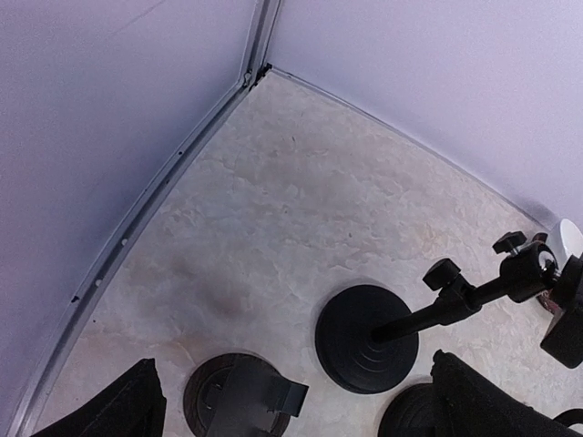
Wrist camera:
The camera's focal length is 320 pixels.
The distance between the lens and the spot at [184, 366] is 24.9 cm.
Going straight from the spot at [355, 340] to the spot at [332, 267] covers 8.3 cm.
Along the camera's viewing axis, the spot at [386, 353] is 28.7 cm out.
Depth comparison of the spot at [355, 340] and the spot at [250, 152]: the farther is the spot at [250, 152].
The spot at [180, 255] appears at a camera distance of 29.7 cm.
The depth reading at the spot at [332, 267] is 33.5 cm.
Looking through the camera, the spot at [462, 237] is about 41.1 cm away.
